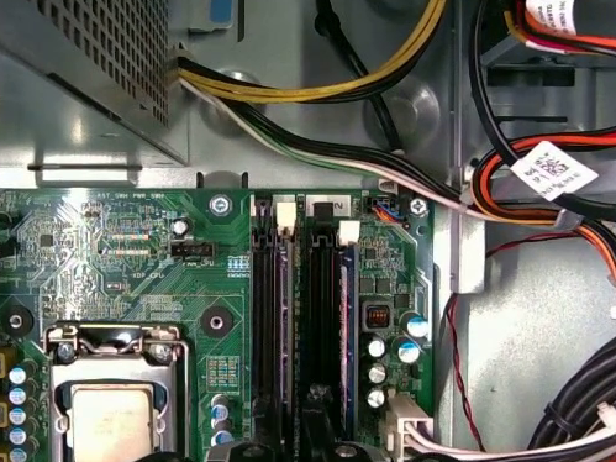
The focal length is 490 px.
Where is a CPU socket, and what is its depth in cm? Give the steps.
Pixel: (119, 379)
Opposite edges: (50, 410), (189, 404)
Apparent size = sqrt((189 - 50)**2 + (410 - 404)**2) = 139 px
Actual size ~ 5.0 cm
Depth = focal length * actual size / apparent size = 490 * 5.0 / 139 = 17.6 cm
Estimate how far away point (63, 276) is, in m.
0.18
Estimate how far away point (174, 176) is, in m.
0.19
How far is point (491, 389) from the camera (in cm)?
19.6
